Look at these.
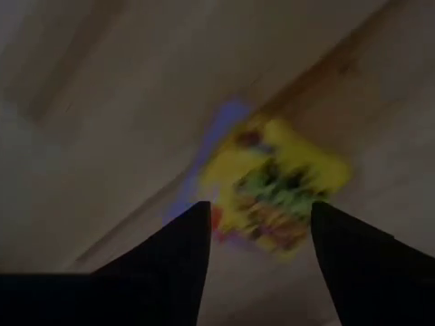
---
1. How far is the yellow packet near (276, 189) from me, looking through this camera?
The depth is 132 mm.
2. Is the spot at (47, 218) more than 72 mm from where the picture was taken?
yes
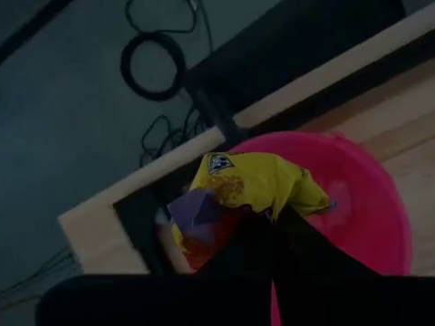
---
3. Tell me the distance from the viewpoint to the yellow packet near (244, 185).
The depth is 88 mm.
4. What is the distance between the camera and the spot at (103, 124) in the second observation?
The camera is 1409 mm from the spot at (103, 124) in the second observation.
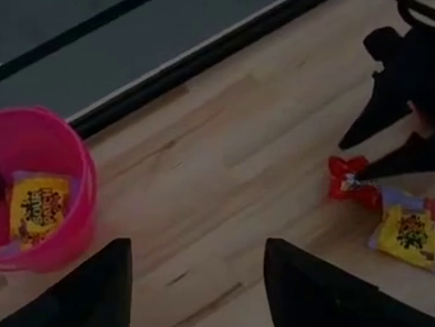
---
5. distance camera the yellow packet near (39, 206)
401 mm from the camera.
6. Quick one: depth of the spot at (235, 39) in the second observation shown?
About 647 mm from the camera.
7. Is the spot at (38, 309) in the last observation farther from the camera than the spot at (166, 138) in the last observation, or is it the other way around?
The spot at (166, 138) in the last observation is deeper.
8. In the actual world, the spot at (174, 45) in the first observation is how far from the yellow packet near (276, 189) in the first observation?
Around 75 mm.
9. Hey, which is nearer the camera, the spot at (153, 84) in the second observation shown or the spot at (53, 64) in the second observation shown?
The spot at (153, 84) in the second observation shown.
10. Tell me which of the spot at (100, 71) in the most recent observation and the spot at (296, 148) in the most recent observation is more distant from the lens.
It's the spot at (100, 71) in the most recent observation.
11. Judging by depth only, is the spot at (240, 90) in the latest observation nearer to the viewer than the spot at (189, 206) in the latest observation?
no
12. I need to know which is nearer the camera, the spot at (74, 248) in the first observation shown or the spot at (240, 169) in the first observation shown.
Going with the spot at (240, 169) in the first observation shown.
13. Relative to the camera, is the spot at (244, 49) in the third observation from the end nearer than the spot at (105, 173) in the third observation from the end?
yes
